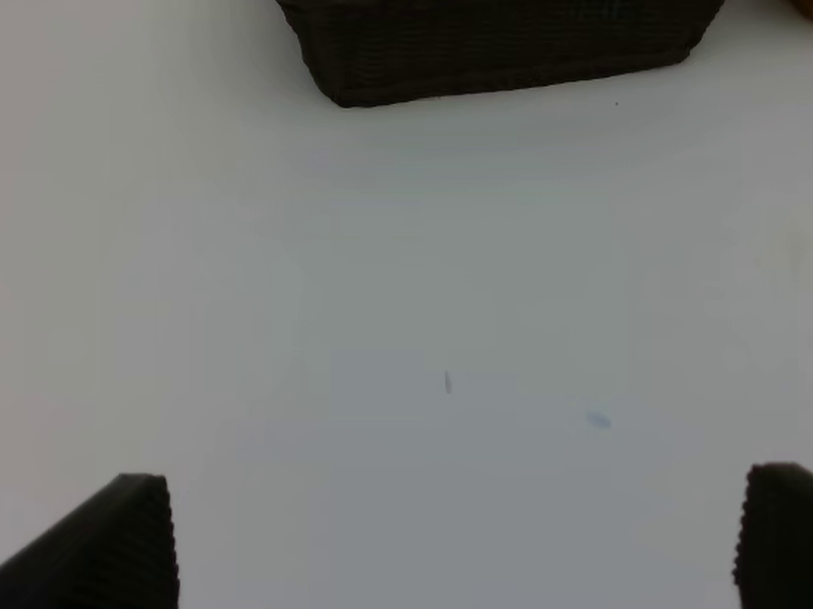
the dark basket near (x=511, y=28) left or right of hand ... Right
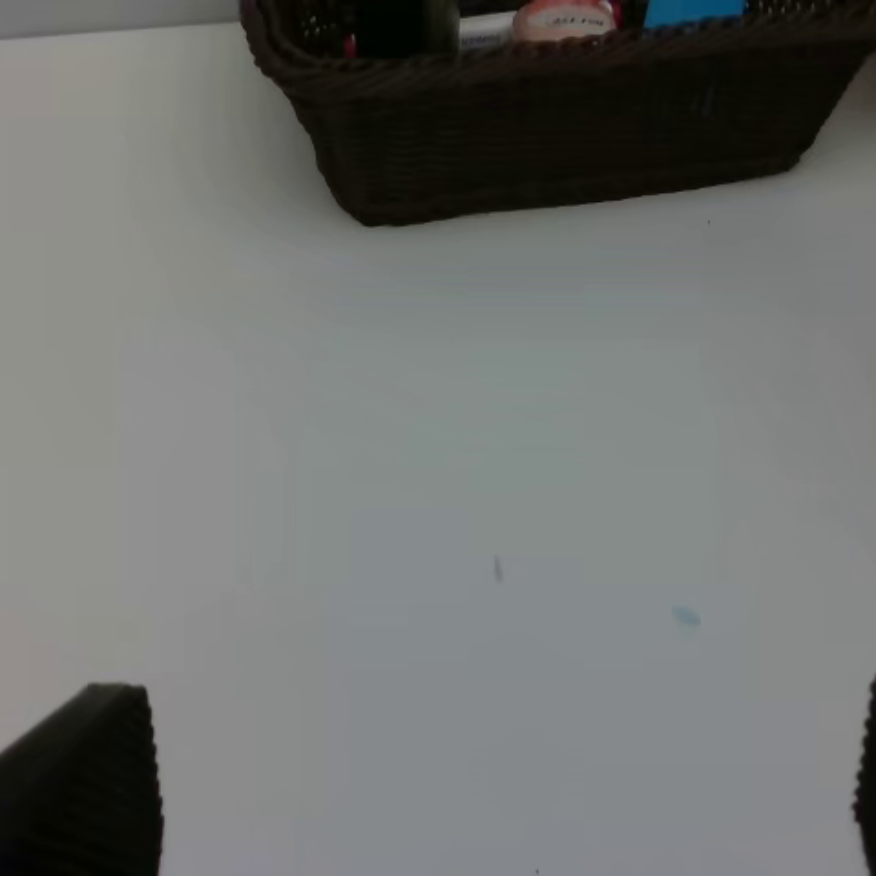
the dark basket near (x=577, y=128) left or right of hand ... Right
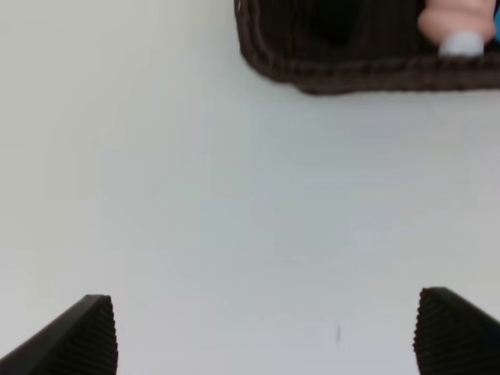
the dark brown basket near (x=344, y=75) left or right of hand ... Right
